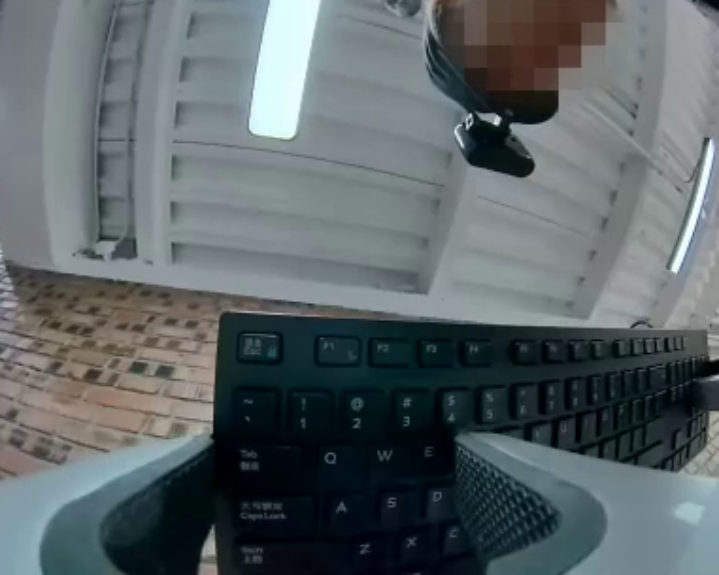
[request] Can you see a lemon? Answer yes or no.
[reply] No
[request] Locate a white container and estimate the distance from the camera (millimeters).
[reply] Not in view
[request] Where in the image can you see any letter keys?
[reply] (x=353, y=474)
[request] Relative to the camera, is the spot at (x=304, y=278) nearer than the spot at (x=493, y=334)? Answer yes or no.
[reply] No
